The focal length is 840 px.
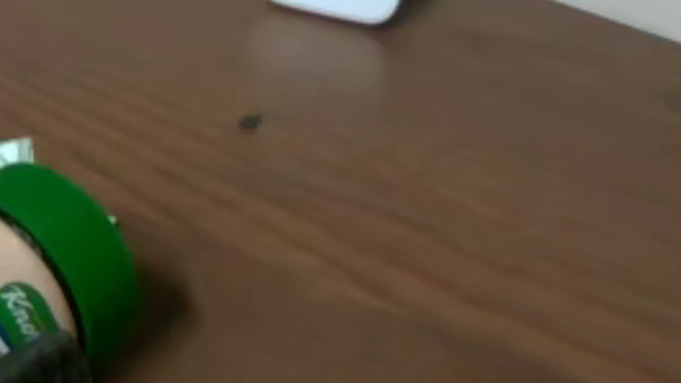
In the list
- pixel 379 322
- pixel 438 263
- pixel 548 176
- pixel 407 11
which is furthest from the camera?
pixel 407 11

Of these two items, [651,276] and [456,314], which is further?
[651,276]

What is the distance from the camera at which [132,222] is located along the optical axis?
352 mm

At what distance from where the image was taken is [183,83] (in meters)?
0.433

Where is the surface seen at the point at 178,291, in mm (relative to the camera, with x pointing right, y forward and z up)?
(-57, 328, -36)

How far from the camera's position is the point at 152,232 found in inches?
13.78

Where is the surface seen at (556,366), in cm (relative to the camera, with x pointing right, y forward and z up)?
(8.3, 31.8, -6.7)

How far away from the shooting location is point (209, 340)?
31.2 cm

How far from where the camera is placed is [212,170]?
1.259 feet

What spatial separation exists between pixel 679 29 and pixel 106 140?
389 millimetres

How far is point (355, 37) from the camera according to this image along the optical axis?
0.495 meters

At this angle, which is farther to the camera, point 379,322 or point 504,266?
point 504,266

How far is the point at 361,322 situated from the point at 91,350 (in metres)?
0.099

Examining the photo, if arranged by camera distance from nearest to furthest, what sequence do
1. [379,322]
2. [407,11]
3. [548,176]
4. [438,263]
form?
[379,322], [438,263], [548,176], [407,11]

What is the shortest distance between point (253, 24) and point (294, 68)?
50 millimetres

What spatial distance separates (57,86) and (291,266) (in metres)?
0.155

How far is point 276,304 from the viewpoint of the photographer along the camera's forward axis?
0.328m

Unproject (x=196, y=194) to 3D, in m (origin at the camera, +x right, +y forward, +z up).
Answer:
(-0.058, 0.371, 0.000)

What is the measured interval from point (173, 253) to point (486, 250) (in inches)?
5.04

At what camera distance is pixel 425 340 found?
1.056 ft

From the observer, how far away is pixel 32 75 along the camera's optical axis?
421mm

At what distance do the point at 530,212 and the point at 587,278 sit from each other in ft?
0.149
